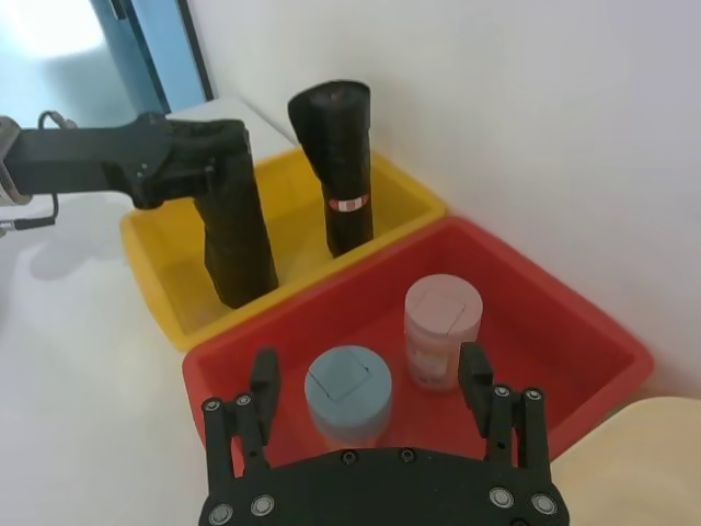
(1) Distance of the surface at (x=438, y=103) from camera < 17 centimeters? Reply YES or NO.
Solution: NO
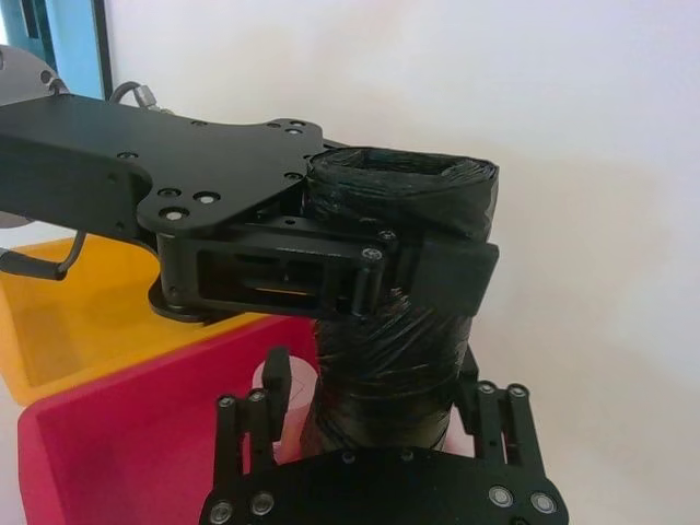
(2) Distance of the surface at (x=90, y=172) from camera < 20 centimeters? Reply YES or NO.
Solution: YES
